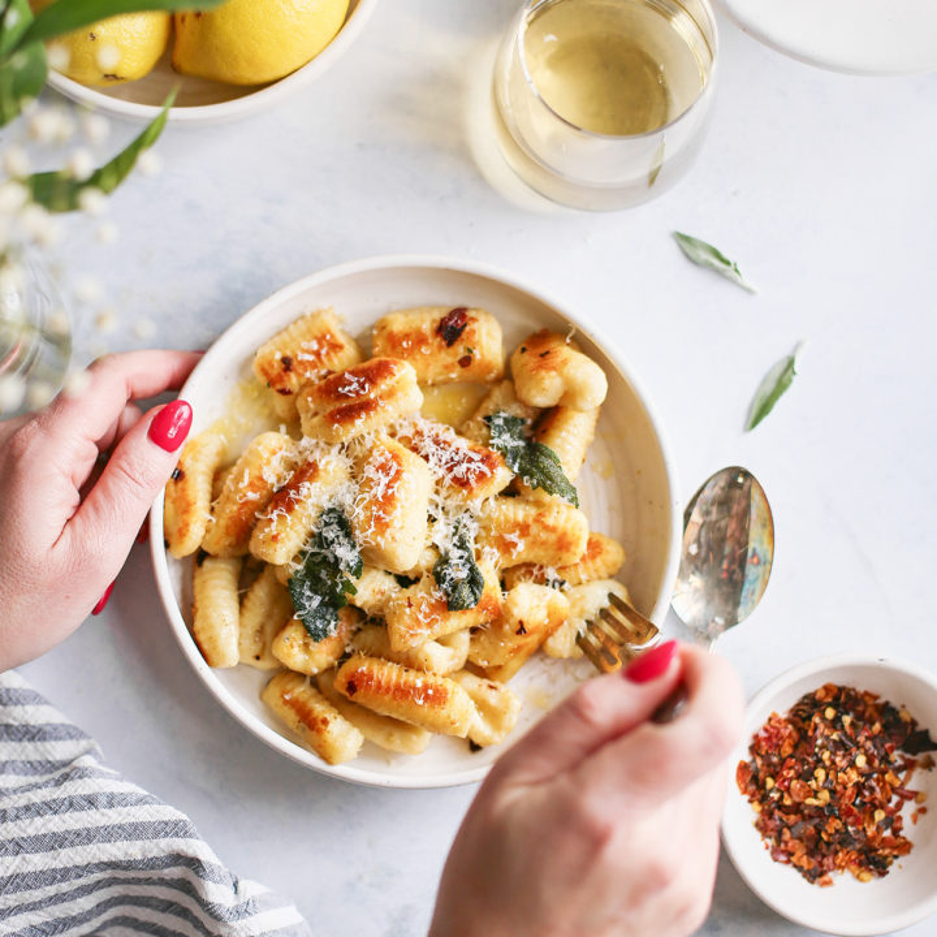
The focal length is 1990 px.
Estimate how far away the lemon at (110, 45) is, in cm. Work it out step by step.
Edges: (49, 55), (170, 33)
Physical size: about 4.4 cm
Size in pixels = sqrt((170 - 49)^2 + (55 - 33)^2) = 123 px
Depth = focal length * physical size / size in pixels = 1990 * 4.4 / 123 = 71.2 cm
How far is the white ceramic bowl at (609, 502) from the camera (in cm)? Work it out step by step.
Edges: (414, 255), (414, 789)
Physical size: about 20.2 cm
Size in pixels = 789 - 255 = 534 px
Depth = focal length * physical size / size in pixels = 1990 * 20.2 / 534 = 75.3 cm
